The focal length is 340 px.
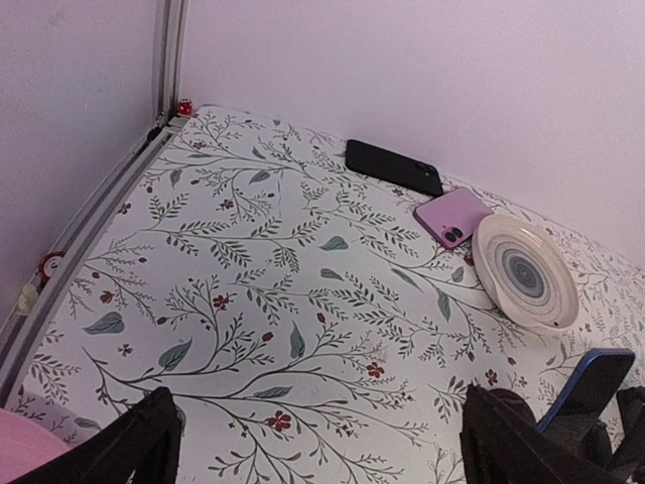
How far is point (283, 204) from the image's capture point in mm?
367

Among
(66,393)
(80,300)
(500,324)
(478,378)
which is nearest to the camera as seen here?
(66,393)

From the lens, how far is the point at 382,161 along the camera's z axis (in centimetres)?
46.8

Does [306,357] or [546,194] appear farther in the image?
[546,194]

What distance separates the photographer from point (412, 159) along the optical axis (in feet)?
1.63

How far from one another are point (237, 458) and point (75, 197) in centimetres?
31.8

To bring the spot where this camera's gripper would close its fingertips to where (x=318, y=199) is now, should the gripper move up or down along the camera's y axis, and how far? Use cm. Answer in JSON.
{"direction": "up", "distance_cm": 9.5}

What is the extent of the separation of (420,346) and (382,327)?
41 mm

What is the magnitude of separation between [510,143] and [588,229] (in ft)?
0.96

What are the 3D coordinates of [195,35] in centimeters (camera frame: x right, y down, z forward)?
(-16.9, -27.4, 39.3)

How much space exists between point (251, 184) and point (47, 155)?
0.22m

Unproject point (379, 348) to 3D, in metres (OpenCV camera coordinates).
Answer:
(0.052, 0.096, 0.283)

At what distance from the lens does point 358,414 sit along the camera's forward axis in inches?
9.38

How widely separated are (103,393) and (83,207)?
0.788 feet

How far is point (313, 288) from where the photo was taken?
0.31 metres

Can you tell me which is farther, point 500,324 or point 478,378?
point 500,324

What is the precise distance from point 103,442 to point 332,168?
0.41 m

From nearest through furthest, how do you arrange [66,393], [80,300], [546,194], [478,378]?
[66,393], [80,300], [478,378], [546,194]

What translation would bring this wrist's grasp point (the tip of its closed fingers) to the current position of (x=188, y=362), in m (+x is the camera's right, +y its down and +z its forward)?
(-0.096, 0.041, 0.136)

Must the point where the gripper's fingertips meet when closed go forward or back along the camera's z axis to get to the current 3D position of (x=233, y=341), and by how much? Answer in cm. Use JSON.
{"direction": "forward", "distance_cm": 15.8}

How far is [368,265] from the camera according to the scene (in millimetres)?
343

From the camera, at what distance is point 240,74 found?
434mm

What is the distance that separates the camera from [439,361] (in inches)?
11.40

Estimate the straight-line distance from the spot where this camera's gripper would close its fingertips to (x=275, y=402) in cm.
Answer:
15.5

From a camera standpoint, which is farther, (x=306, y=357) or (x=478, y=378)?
(x=478, y=378)

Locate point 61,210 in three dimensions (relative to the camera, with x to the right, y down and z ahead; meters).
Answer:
(-0.276, -0.029, 0.297)

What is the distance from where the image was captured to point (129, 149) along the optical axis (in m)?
0.41
